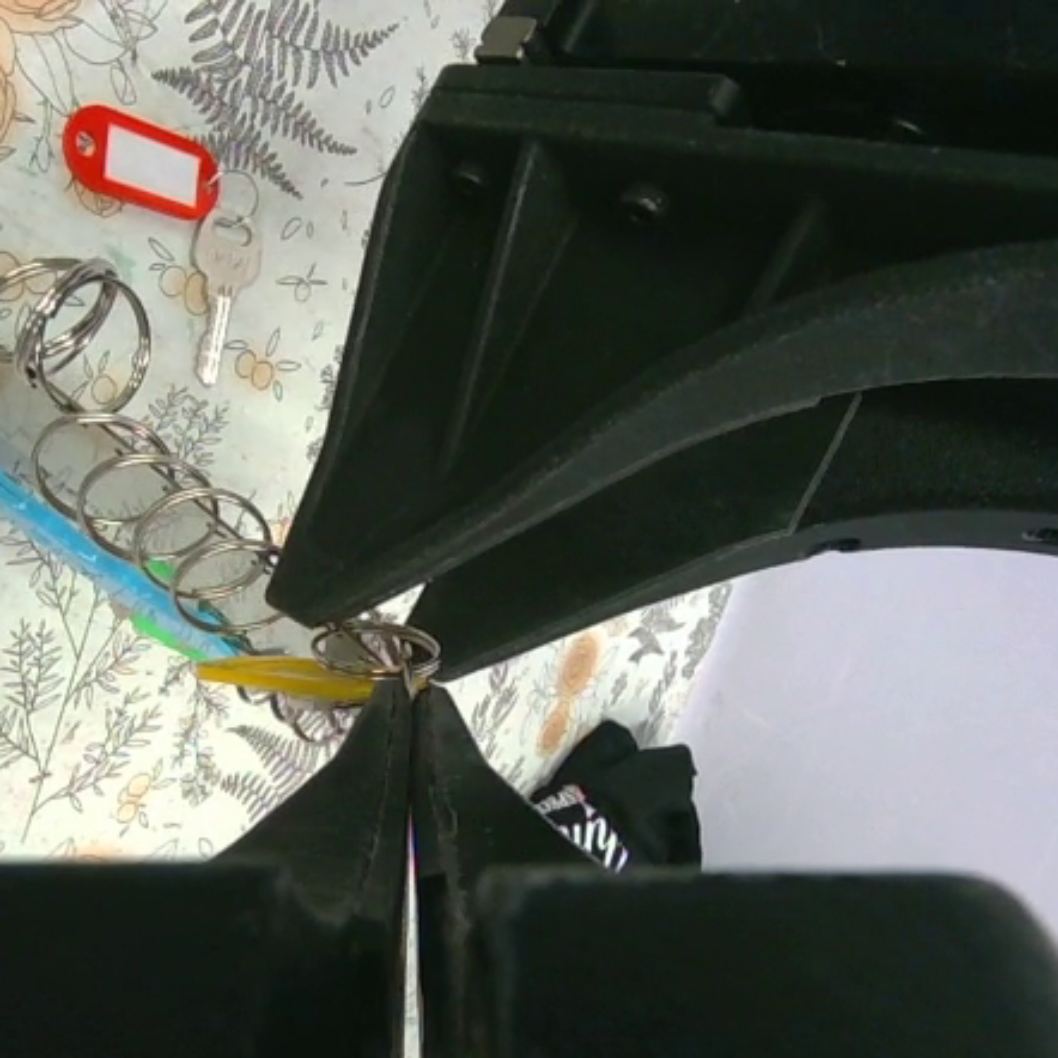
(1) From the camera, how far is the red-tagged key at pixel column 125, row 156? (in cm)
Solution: 25.4 centimeters.
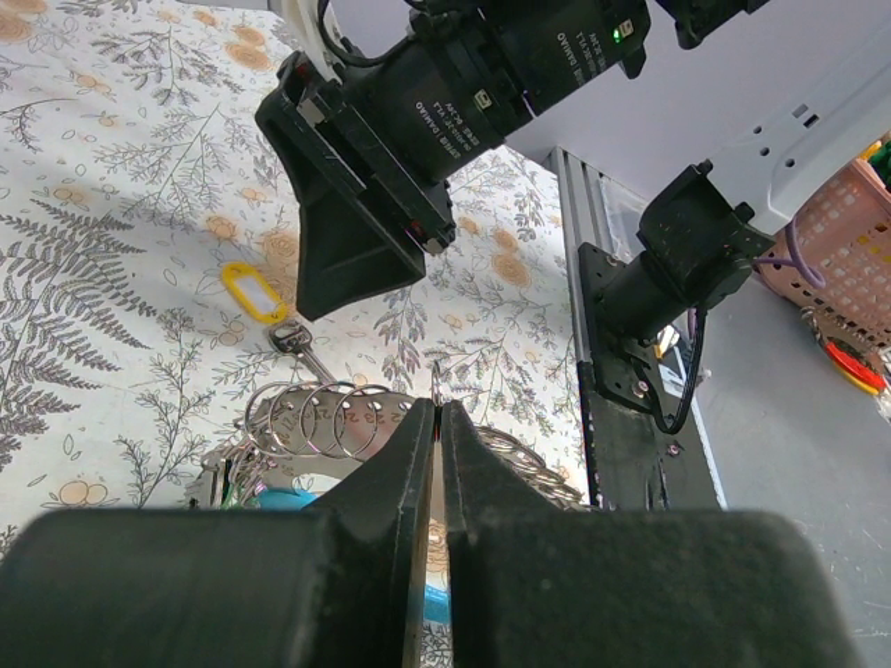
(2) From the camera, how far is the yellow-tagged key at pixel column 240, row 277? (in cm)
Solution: 32.4 centimeters.
